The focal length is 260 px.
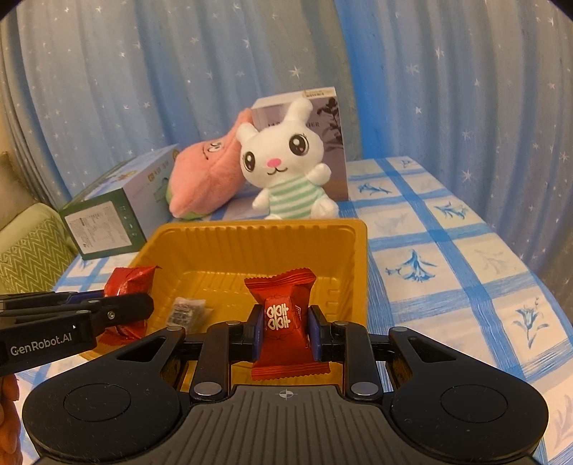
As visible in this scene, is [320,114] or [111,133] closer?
[320,114]

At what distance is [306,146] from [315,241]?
0.13 m

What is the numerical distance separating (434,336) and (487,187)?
0.53 m

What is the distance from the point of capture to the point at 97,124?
71.9cm

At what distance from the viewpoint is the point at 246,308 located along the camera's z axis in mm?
296

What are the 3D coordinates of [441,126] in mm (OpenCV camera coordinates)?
(359, -279, 497)

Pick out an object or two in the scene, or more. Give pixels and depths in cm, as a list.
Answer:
- rabbit (286, 171): 34.4 cm
- blue-checked tablecloth (447, 250): 30.4 cm
- yellow tray (250, 243): 31.4 cm

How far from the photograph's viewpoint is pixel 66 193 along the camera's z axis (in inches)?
38.50

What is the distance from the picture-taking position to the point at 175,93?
0.62 meters

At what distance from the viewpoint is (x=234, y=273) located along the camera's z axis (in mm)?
343

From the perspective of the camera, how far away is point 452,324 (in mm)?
227

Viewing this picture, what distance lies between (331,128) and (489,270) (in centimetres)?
30.1

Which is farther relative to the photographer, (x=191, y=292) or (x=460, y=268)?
(x=191, y=292)

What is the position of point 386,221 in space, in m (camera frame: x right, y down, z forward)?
(0.150, -0.038, 0.378)

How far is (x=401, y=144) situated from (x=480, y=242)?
1.206ft

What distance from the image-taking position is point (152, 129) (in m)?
0.67

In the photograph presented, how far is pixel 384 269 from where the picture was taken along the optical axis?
1.005ft

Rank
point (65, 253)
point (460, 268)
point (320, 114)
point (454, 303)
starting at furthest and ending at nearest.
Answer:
point (65, 253), point (320, 114), point (460, 268), point (454, 303)
